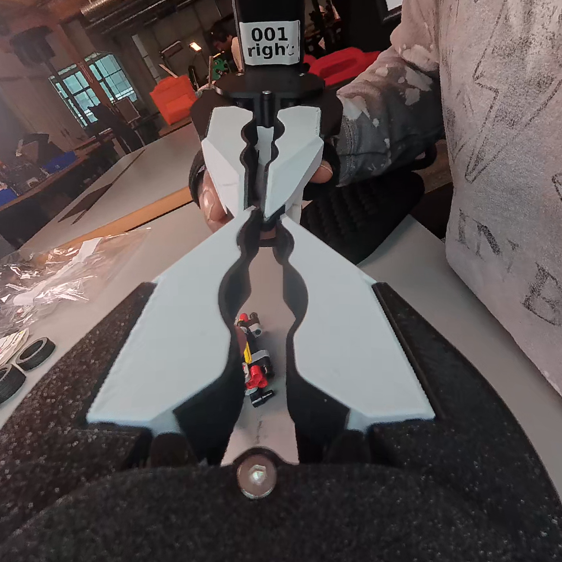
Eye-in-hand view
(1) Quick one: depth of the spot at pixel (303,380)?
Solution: The range from the camera to the spot at pixel (303,380) is 0.073 meters.
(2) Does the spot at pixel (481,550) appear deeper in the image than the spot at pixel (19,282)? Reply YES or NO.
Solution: NO.
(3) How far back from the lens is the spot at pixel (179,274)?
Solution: The camera's distance to the spot at pixel (179,274) comes out to 0.098 meters.
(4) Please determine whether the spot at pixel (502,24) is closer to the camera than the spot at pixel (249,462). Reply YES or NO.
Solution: NO.
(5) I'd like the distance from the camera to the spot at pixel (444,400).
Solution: Along the camera's viewing axis, the spot at pixel (444,400) is 0.070 meters out.
